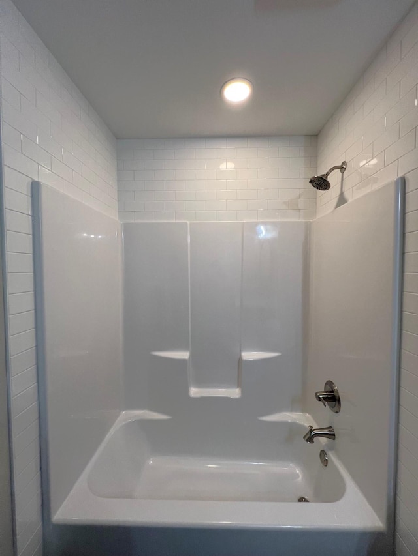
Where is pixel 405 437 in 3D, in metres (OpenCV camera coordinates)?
(0.71, 0.57, 0.93)

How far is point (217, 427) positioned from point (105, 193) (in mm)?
1747

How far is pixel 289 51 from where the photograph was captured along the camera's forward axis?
3.53ft

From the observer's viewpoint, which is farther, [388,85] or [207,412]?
[207,412]

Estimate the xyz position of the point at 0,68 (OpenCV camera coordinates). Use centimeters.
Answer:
(-66, -67, 82)

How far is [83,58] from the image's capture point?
111 centimetres

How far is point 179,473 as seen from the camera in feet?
5.60

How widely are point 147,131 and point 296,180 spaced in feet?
3.56

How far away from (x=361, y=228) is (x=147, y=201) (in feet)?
4.49

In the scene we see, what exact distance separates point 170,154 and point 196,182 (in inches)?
10.7

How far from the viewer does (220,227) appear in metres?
1.82

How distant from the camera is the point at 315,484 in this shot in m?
1.49

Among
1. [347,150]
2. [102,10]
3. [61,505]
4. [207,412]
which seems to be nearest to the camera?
[102,10]

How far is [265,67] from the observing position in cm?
117

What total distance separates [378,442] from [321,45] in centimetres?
162

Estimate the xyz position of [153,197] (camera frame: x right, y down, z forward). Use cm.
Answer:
(-40, -58, 187)

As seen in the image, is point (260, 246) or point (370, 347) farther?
point (260, 246)

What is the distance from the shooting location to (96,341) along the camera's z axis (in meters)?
1.42

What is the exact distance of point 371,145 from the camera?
3.80 ft

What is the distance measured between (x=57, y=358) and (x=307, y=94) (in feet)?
5.74

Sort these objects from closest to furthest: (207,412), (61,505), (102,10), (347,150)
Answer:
(102,10) < (61,505) < (347,150) < (207,412)

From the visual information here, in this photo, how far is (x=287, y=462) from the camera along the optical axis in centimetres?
174
